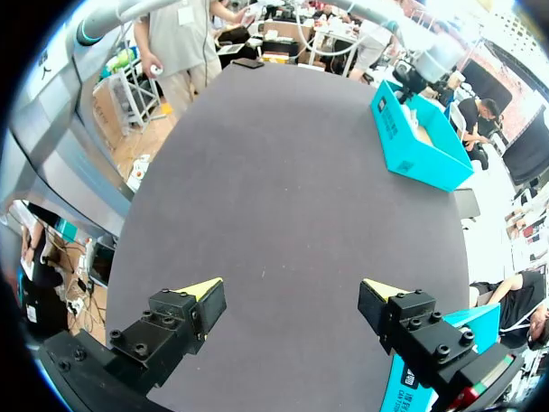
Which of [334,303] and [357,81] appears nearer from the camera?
[334,303]

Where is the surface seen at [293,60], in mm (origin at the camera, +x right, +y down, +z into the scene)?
(185, -1778, 1824)

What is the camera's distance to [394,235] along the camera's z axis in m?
0.376

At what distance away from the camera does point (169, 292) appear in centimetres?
8.0

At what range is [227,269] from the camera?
1.076ft

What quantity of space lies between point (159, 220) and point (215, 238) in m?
0.141

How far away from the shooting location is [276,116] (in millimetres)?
527

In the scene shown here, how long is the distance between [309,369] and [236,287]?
0.688 ft

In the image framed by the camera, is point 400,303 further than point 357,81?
No

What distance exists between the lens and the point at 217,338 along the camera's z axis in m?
0.269

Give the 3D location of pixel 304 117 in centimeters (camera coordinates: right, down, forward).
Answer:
(8.7, -27.0, 53.3)

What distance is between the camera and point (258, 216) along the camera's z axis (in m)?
0.380

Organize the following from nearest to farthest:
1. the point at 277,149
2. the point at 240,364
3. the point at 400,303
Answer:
the point at 400,303, the point at 240,364, the point at 277,149

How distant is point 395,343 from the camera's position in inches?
2.13

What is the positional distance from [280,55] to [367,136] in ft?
5.914

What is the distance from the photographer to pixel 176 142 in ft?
1.516

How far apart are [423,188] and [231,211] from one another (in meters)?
0.547

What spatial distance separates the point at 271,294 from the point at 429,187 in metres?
0.561

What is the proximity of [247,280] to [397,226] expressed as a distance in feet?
1.187

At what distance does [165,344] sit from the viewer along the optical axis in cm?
4.7

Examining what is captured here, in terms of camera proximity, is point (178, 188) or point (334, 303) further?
point (178, 188)

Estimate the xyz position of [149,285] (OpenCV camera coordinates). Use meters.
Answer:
(-0.256, 0.153, 0.298)

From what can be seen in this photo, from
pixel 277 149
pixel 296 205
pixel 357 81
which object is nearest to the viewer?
pixel 296 205
